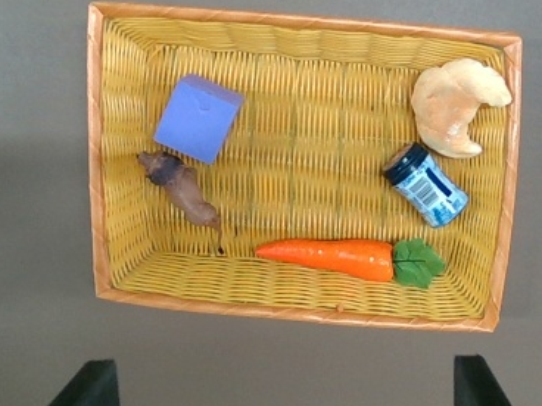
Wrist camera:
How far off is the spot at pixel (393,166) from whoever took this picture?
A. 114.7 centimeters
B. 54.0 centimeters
B.
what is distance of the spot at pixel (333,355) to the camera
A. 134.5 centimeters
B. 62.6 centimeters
B.
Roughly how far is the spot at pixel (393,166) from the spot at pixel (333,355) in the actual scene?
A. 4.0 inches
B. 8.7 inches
B.
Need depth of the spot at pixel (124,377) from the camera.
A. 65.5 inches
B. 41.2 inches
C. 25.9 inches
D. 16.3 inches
C.
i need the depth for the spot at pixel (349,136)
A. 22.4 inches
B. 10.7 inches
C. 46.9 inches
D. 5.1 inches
A.
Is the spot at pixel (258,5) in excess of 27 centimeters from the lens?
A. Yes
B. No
A.
